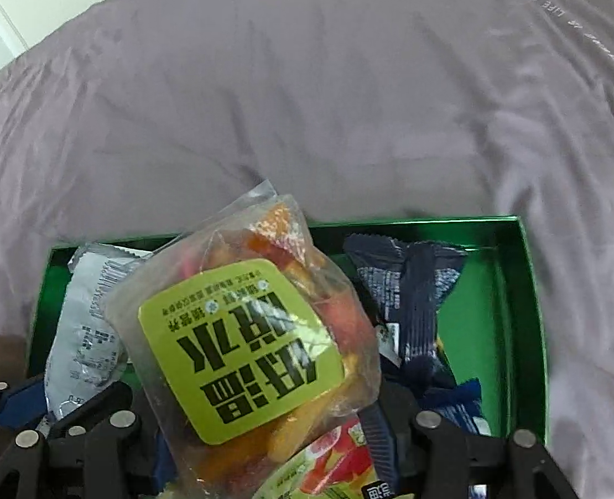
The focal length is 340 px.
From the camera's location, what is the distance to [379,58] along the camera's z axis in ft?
0.79

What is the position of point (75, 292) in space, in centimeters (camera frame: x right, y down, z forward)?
(-10.4, 1.9, 12.8)

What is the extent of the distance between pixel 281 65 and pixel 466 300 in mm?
224

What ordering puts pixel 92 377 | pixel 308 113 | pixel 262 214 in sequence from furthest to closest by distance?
pixel 308 113 > pixel 92 377 > pixel 262 214

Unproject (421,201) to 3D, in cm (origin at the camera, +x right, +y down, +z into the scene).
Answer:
(6.4, -2.7, 18.0)

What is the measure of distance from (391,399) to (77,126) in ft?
1.18

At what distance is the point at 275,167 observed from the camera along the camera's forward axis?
203 millimetres

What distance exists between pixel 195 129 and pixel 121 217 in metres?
0.08

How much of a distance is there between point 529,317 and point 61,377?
0.720 ft

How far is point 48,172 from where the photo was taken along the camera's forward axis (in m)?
0.25

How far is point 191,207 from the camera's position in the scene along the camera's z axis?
0.667 feet

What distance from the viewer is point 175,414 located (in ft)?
0.22

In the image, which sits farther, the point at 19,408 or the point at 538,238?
the point at 538,238

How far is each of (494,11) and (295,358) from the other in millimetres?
427

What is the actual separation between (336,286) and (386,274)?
6.5 centimetres

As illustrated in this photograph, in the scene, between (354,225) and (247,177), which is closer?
(354,225)

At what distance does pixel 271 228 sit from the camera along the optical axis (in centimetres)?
9.4

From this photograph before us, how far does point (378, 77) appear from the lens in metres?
0.23

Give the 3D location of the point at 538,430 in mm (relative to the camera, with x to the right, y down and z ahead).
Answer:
(107, 78, 112)

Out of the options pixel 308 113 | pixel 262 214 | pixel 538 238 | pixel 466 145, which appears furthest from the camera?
pixel 308 113

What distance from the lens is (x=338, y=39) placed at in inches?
10.35

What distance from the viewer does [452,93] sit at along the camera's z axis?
21.2cm

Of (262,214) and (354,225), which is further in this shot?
(354,225)
